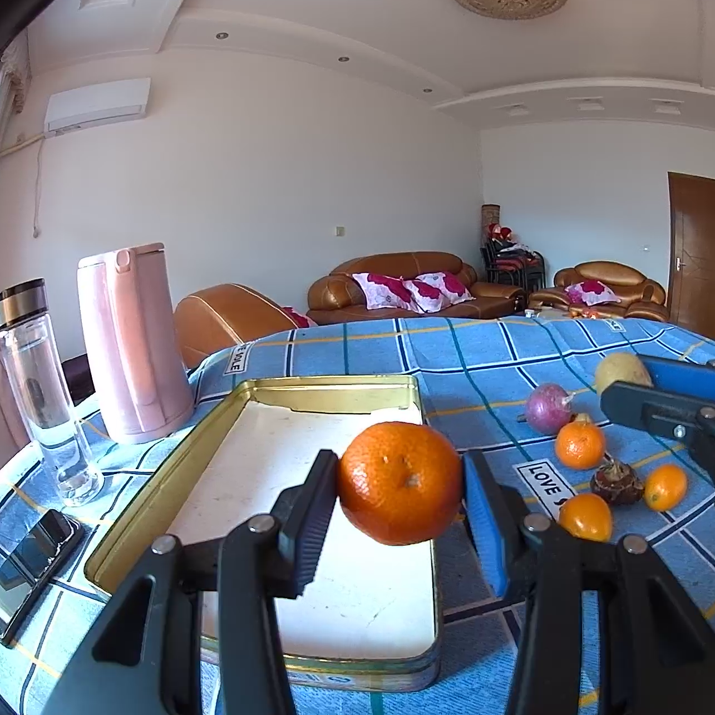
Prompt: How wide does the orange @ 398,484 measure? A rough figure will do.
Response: 4 cm

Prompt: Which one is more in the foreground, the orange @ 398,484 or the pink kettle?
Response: the orange

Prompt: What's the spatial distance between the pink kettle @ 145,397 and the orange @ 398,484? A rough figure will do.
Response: 31 cm

